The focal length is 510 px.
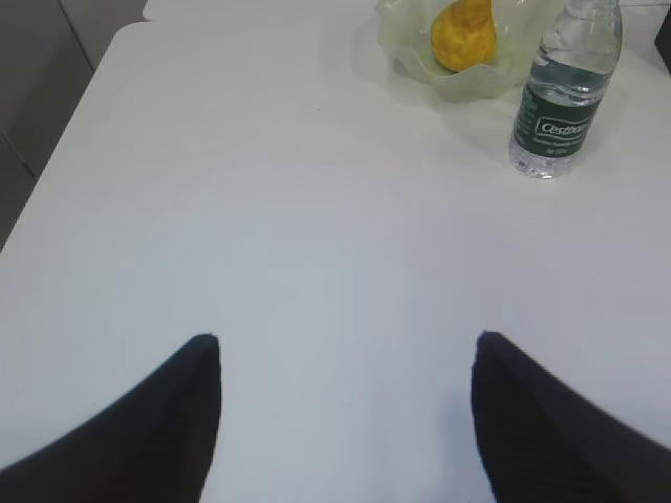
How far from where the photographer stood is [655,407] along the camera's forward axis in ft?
1.100

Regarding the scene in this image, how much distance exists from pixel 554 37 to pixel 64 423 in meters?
0.438

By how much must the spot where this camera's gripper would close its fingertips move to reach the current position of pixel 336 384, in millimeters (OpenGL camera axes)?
(-2, -71, -234)

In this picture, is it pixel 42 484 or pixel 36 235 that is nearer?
pixel 42 484

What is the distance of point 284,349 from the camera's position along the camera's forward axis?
0.372m

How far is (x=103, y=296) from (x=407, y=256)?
24.3 cm

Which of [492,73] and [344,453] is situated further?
[492,73]

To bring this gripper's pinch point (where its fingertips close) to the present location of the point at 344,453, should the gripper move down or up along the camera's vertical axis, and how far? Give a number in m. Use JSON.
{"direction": "down", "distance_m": 0.105}

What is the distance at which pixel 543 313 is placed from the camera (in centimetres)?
38.1

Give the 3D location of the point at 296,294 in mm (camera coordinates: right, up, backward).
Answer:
(-31, -47, -401)

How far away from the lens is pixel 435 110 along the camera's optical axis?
0.535 meters

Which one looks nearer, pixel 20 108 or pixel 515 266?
pixel 515 266

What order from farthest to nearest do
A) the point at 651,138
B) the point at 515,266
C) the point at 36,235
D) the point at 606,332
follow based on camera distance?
the point at 651,138 > the point at 36,235 > the point at 515,266 > the point at 606,332

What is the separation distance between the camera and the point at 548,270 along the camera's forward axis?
40.4 cm

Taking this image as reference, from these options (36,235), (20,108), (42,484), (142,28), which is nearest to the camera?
(42,484)

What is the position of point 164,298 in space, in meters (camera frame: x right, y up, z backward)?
(-0.134, -0.050, -0.404)

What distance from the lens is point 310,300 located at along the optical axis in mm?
397

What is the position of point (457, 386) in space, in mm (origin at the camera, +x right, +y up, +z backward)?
(82, -102, -349)

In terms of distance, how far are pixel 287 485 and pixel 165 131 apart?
36.8 cm

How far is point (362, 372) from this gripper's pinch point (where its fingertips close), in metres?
0.246

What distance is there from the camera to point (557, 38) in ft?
1.258

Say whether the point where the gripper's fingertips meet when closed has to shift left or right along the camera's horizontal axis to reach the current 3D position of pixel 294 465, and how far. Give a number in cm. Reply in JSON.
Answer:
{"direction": "left", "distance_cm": 2.8}

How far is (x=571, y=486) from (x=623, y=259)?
0.387 metres

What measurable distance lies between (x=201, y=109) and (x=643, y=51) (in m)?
0.495

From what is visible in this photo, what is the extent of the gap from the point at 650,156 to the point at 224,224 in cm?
39.3

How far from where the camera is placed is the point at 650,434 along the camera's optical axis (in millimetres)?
325

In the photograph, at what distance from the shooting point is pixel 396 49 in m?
0.525
